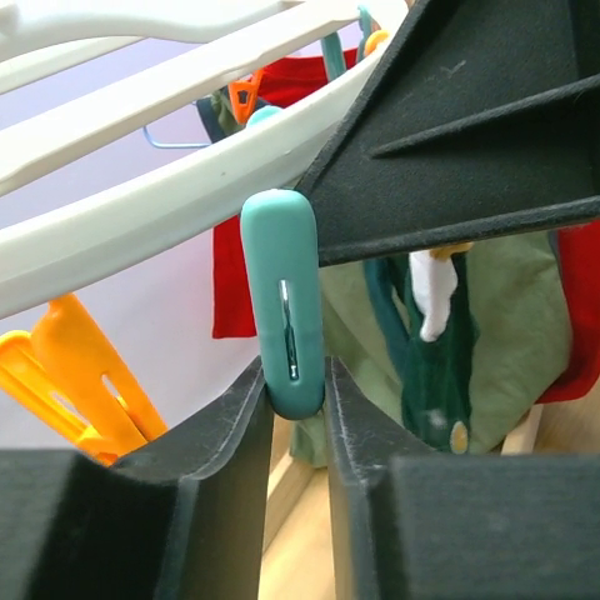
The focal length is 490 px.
**With the gripper opened to 0.031 metres, will the teal clip at column 276, row 218 fit between the fingers?
Options: No | Yes**
Yes

**distance from camera to the teal clip at column 276, row 218?
Options: 0.401 metres | 0.098 metres | 0.198 metres | 0.812 metres**
0.098 metres

